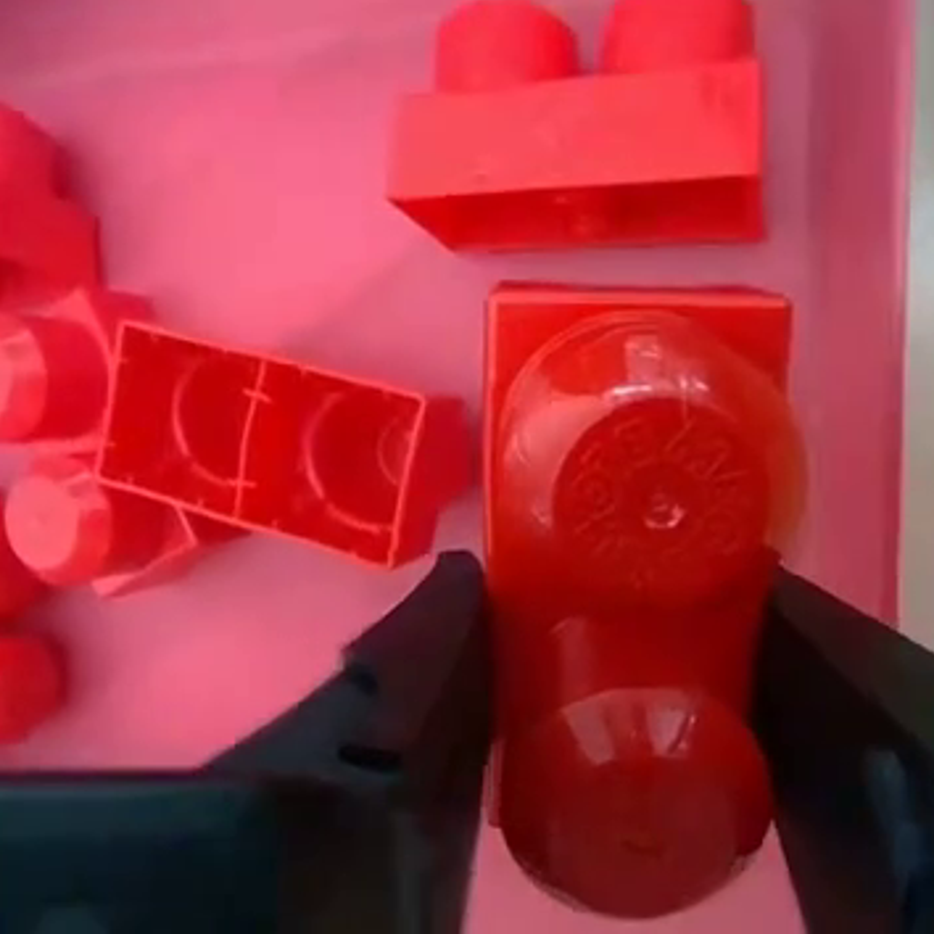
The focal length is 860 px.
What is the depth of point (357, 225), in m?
0.18
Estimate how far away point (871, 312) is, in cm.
15.6
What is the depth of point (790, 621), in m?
0.09
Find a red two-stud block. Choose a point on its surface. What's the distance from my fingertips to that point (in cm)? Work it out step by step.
Where the fingertips would meet: at (616, 616), depth ~ 11.0 cm
Red two-stud block: at (550, 156), depth ~ 13.8 cm
Forward = object depth - fingertip depth = 13.8 - 11.0 = 2.8 cm
Right of the fingertips ~ -0.8 cm
Down from the fingertips ~ -6.9 cm
Distance = sqrt(forward**2 + right**2 + down**2) = sqrt(2.8**2 + (-0.8)**2 + (-6.9)**2) = 7.5 cm
